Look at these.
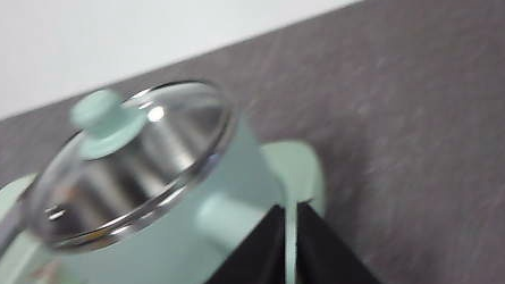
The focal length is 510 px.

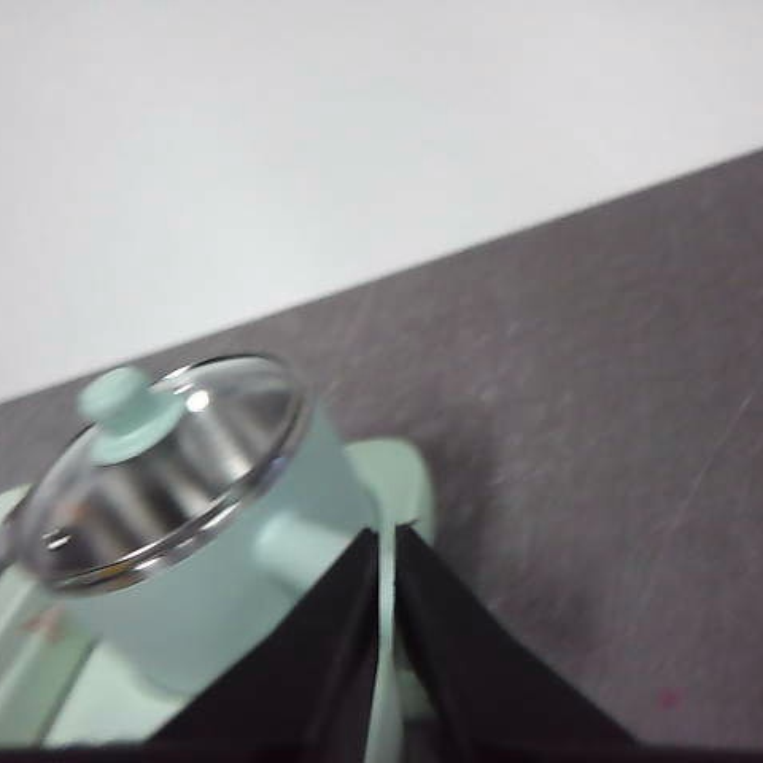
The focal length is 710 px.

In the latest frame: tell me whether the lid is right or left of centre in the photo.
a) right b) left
b)
